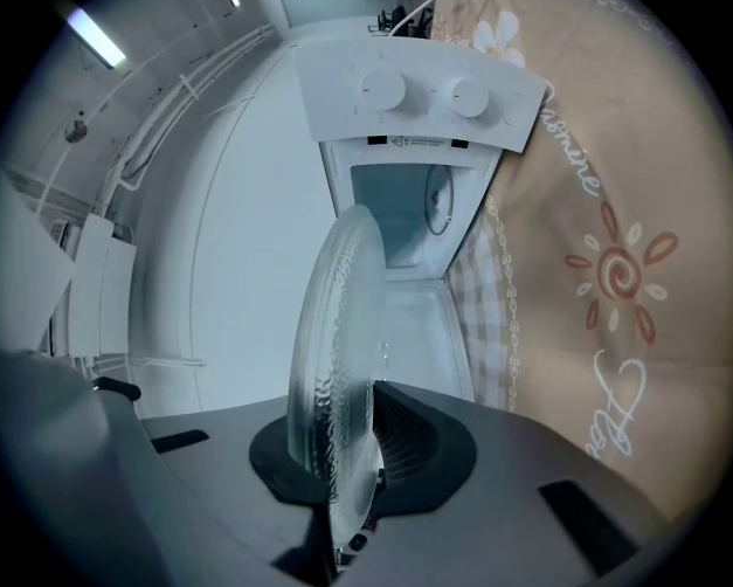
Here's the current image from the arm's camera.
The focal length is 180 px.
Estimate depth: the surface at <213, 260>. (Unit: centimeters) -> Close to 71.8 cm.
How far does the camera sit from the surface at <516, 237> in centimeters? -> Looks like 19.1 cm.
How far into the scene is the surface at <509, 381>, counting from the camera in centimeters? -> I'd estimate 20.9 cm.
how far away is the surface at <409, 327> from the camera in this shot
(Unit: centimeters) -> About 38.8 cm from the camera.
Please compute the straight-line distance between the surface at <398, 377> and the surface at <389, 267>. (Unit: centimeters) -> Close to 27.5 cm.
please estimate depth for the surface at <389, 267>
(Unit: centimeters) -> That's 47.0 cm.
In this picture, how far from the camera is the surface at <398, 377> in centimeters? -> Roughly 33.7 cm.
